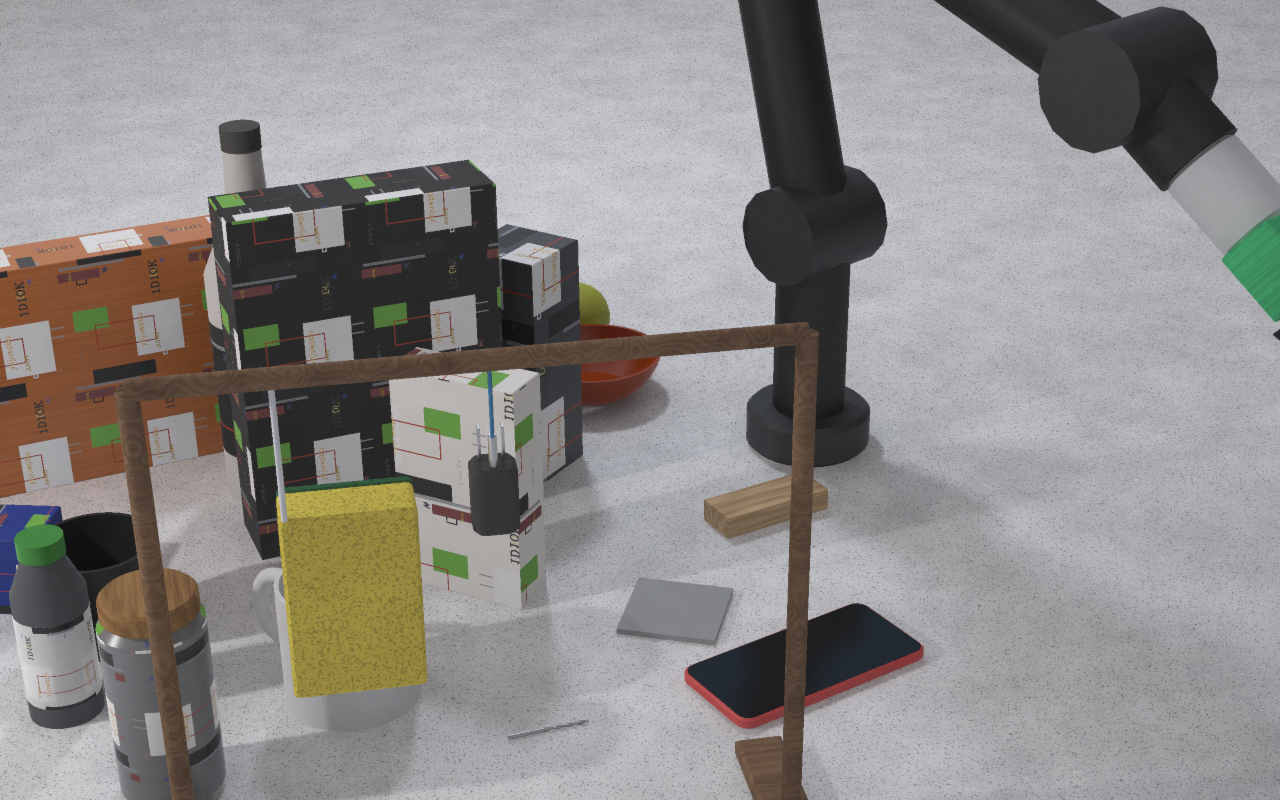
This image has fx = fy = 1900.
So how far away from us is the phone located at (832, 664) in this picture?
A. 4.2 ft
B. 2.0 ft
A. 4.2 ft
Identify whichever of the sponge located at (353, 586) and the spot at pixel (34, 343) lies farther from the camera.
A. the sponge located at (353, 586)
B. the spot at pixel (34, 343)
B. the spot at pixel (34, 343)
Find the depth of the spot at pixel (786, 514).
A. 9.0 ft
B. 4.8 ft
B. 4.8 ft
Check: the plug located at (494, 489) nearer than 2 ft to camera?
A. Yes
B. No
B. No
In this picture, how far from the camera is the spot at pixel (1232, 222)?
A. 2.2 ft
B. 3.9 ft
B. 3.9 ft
